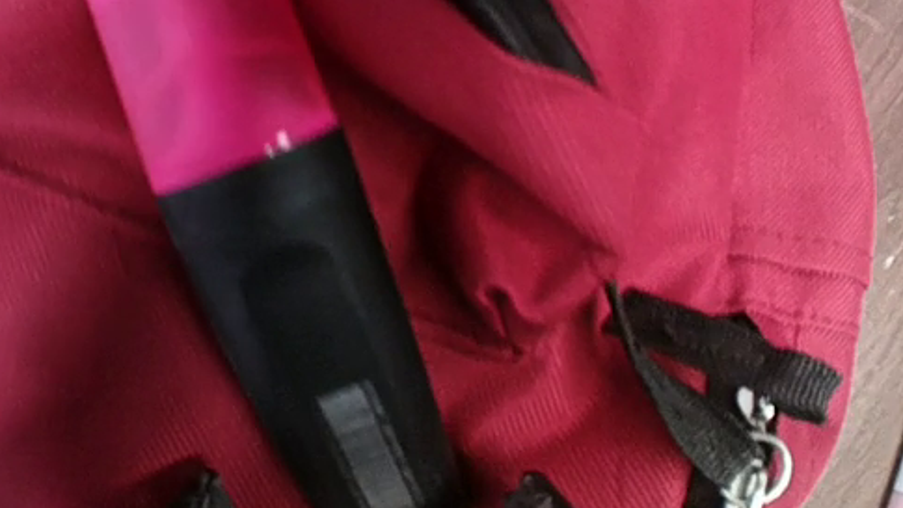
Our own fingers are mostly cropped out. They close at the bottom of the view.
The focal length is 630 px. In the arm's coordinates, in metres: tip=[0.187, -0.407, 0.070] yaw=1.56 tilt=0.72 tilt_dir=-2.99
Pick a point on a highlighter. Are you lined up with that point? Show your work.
Highlighter: at (246, 159)
Spot straight below the gripper: (366, 503)
Offset right in the image: about -0.011 m
Offset up in the image: about 0.049 m
Image right, in the arm's axes = (cos(yaw), sin(yaw)) = (cos(1.56), sin(1.56)) = (0.011, 1.000)
Image up, in the arm's axes = (-sin(yaw), cos(yaw)) = (-1.000, 0.011)
Move = offset right * image right + offset up * image up = -0.011 * (0.011, 1.000) + 0.049 * (-1.000, 0.011) = (-0.049, -0.010) m
Target = tip + move = (0.187, -0.407) + (-0.049, -0.010) = (0.138, -0.417) m
Distance to move = sqrt((-0.049)^2 + (-0.010)^2) = 0.050 m
Lined up (within 0.02 m)? 0.050 >= 0.02, so no
